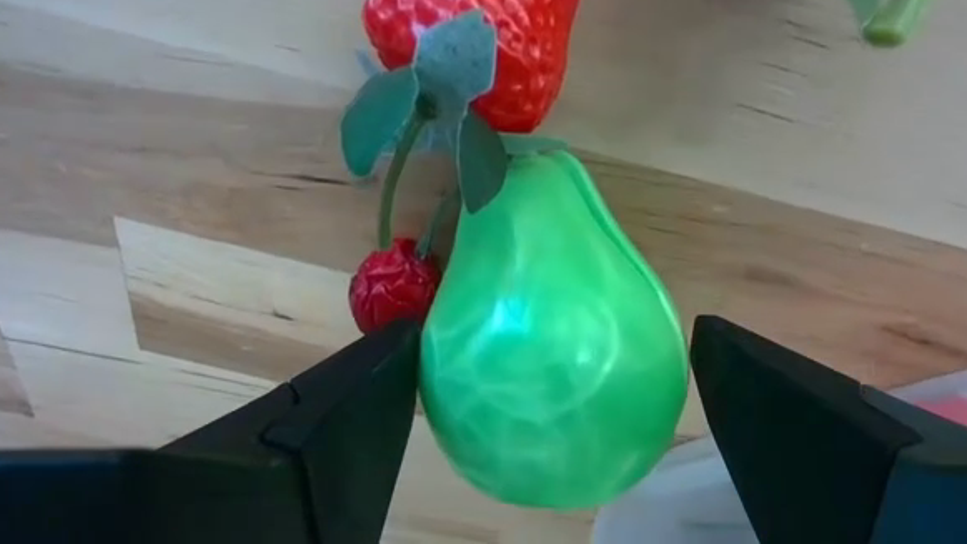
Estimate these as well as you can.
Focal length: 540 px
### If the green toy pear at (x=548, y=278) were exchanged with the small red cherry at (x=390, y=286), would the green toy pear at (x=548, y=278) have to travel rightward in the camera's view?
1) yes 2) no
2) no

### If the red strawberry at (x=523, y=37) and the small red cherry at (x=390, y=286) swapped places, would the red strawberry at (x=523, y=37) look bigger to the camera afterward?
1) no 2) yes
1) no

